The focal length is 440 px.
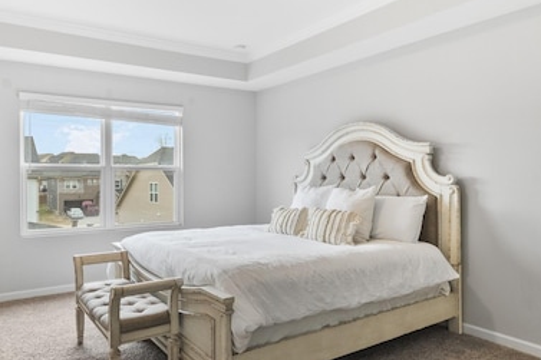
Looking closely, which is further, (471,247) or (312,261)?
(471,247)

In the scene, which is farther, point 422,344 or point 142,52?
point 142,52

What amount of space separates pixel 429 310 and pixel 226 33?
2945 mm

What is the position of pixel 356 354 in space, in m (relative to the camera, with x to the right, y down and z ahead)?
(0.56, 1.16, 2.94)

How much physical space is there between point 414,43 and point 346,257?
6.55 feet

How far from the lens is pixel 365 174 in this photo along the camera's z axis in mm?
3989

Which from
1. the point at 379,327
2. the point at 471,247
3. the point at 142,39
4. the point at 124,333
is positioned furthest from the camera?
the point at 142,39

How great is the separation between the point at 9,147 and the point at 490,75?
13.4ft

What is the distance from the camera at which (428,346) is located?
3.10m

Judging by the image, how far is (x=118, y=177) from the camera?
4.58 metres

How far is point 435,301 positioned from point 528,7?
81.6 inches

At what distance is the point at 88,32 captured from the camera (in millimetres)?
3855

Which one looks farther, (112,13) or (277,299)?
(112,13)

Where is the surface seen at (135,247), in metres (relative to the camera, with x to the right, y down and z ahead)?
(-1.00, 0.50, 3.16)

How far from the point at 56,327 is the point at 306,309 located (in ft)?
6.89

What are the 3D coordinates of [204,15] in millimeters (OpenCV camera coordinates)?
(-565, -1388, 3665)

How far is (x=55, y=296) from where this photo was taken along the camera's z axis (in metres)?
4.07

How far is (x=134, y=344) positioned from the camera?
297 cm

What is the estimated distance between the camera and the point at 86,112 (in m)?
4.32

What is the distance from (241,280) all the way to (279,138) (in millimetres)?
3096

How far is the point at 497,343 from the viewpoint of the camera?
319 centimetres

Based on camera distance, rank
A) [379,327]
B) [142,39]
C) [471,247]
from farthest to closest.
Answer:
[142,39]
[471,247]
[379,327]

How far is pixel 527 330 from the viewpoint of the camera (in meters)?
3.06
